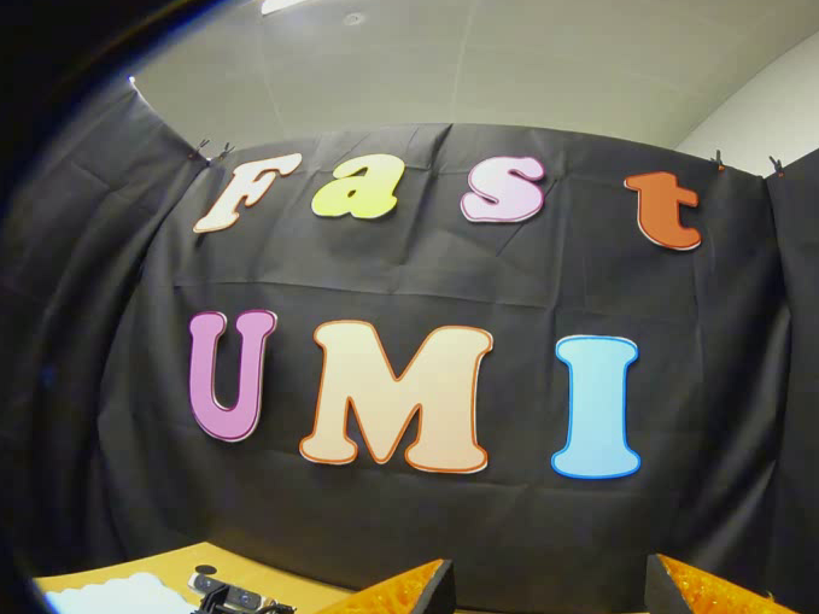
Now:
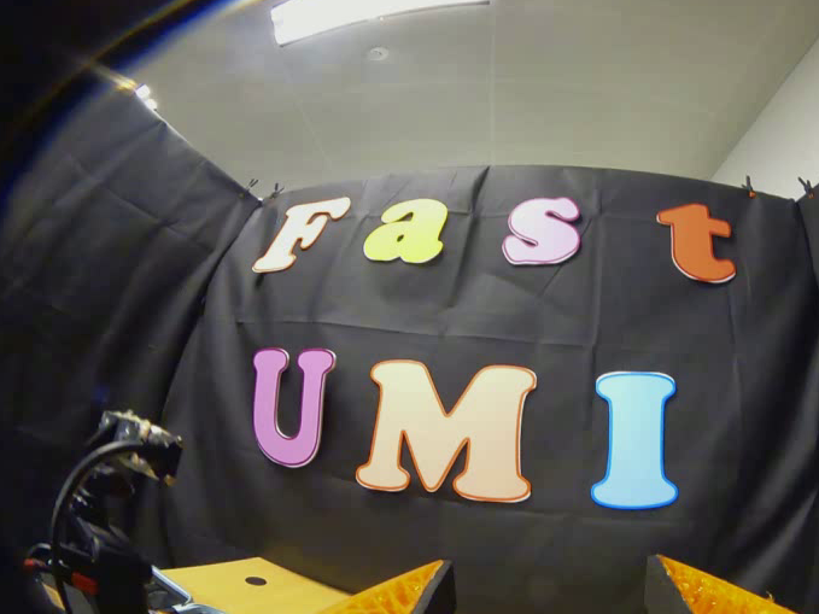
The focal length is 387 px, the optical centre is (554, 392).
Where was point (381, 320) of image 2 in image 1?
[327, 278]
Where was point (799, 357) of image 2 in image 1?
[761, 330]
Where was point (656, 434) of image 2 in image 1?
[618, 402]
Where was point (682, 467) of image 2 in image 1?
[644, 436]
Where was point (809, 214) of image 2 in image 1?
[777, 191]
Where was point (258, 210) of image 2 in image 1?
[206, 170]
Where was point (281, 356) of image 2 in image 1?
[219, 320]
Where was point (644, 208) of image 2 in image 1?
[612, 172]
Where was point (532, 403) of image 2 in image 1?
[488, 366]
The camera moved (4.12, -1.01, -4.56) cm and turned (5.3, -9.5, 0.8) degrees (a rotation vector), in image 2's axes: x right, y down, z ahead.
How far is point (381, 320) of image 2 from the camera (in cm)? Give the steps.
In image 1: (327, 278)
Lens distortion: too large to triangulate
Estimated depth ≈ 85.0 cm
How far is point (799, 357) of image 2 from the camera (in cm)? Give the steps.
In image 1: (761, 330)
Lens distortion: too large to triangulate
Estimated depth ≈ 80.3 cm
